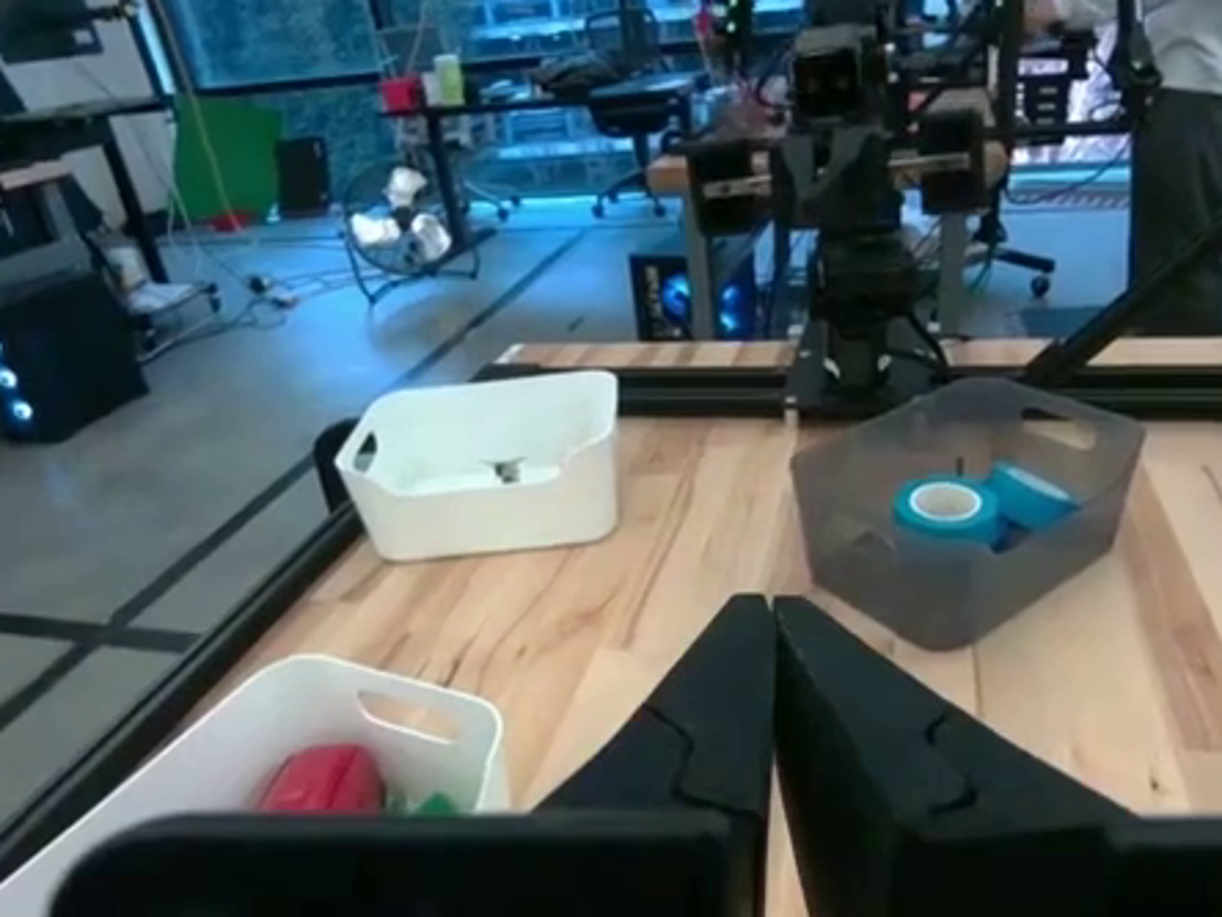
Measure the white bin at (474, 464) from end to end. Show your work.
Physical size: about 18.7 cm
Endpoints: (344, 481), (615, 454)
Size in pixels = sqrt((615 - 344)^2 + (481 - 454)^2) = 272 px
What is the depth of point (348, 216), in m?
4.644
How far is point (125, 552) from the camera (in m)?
2.420
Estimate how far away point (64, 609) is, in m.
2.194
